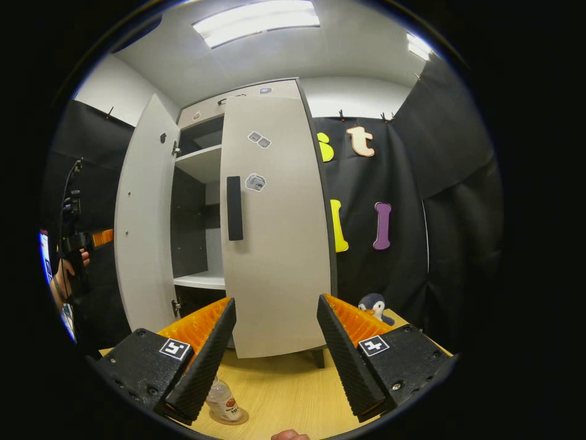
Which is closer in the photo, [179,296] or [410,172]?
[179,296]

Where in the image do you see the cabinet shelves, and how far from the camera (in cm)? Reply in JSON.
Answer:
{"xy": [199, 280], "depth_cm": 52.1}

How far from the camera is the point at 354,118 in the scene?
1096mm

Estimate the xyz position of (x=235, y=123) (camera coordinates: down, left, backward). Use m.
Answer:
(-0.325, 0.152, -0.443)

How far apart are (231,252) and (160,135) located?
51.7 centimetres

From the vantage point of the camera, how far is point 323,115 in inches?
44.32

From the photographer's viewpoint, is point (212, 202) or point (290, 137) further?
point (212, 202)

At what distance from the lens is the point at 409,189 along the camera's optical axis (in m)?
0.994

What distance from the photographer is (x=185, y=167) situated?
0.588m

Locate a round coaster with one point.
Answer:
(242, 420)

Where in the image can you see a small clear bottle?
[222, 400]

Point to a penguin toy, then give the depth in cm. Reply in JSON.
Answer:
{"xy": [375, 304], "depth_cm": 46.9}

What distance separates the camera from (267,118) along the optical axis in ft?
1.509

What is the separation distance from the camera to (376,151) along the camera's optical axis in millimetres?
1050

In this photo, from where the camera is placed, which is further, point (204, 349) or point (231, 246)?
point (231, 246)

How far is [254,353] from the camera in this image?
1.111ft

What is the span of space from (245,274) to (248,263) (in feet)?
0.101

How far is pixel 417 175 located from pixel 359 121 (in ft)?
1.916

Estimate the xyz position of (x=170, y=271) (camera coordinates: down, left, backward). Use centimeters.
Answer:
(18.2, 39.3, -47.9)

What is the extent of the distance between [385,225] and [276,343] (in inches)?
35.80

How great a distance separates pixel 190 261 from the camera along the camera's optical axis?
60.7cm
